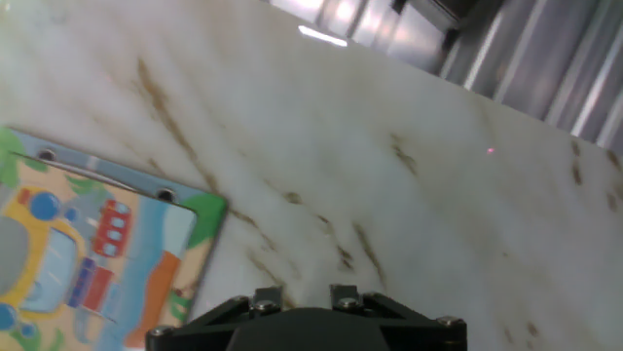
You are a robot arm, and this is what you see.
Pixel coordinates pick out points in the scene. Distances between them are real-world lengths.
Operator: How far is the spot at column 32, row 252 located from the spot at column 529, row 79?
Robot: roughly 12.8 inches
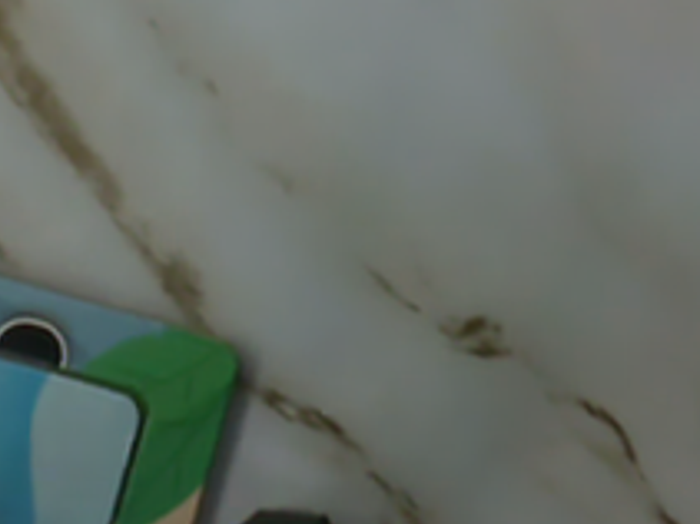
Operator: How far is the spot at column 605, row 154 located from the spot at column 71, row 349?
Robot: roughly 4.0 inches
